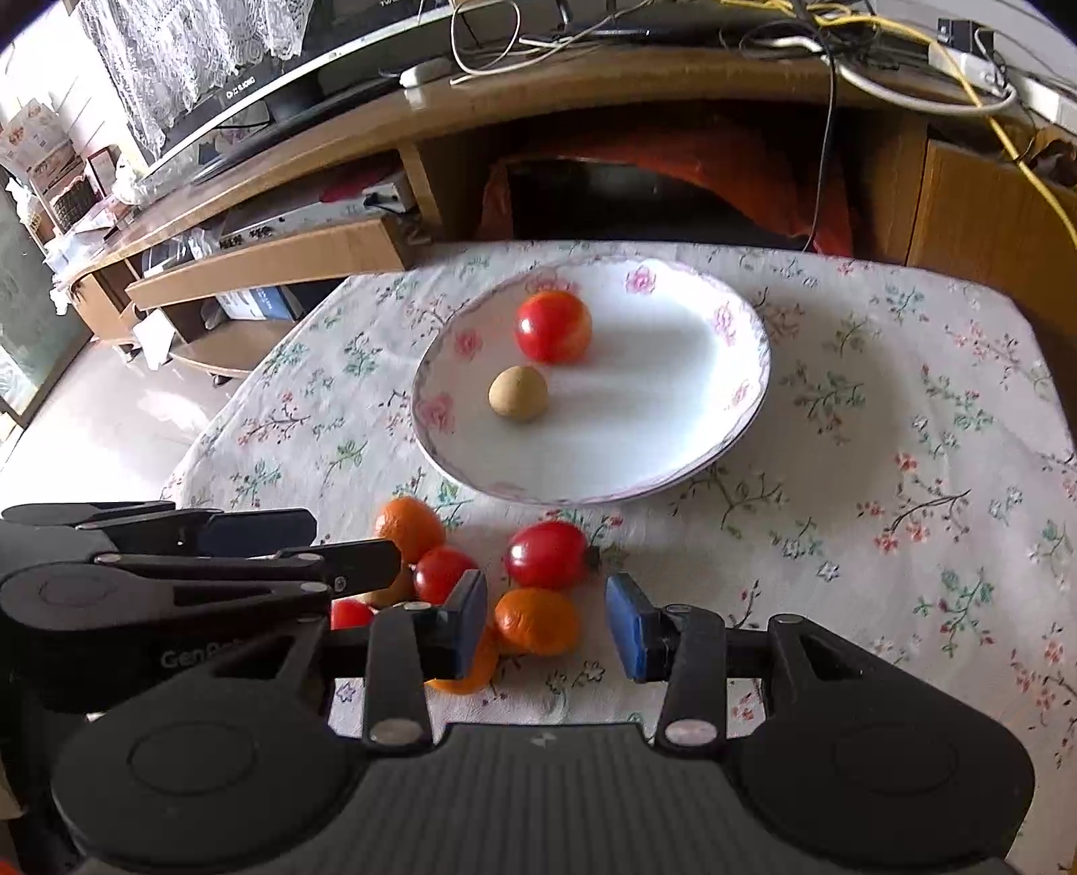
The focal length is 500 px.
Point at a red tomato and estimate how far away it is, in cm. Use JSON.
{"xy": [546, 556], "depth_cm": 19.8}
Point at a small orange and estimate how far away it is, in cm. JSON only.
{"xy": [538, 620], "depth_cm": 17.6}
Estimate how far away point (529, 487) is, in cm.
22.6
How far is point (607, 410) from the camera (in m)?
0.26
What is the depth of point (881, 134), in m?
0.29
